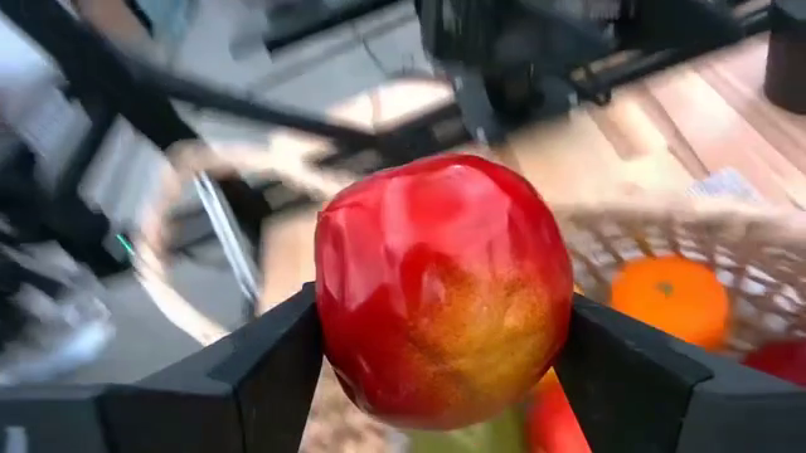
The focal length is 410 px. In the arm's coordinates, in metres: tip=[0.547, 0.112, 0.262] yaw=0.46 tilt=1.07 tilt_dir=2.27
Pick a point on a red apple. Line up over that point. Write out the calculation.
Red apple: at (443, 290)
Where the gripper would land: (439, 298)
Offset right in the image ≈ 0.010 m
Offset up in the image ≈ -0.014 m
Image right, in the arm's axes = (cos(yaw), sin(yaw)) = (cos(0.46), sin(0.46)) = (0.896, 0.444)
Image up, in the arm's axes = (-sin(yaw), cos(yaw)) = (-0.444, 0.896)
Move = offset right × image right + offset up × image up = 0.010 × (0.896, 0.444) + (-0.014) × (-0.444, 0.896) = (0.015, -0.008) m
New position = tip + move = (0.547, 0.112) + (0.015, -0.008) = (0.562, 0.104) m
Length of the move = √(0.015² + (-0.008)²) = 0.017 m
Lined up before the move (within 0.02 m)? 0.017 < 0.02, so yes
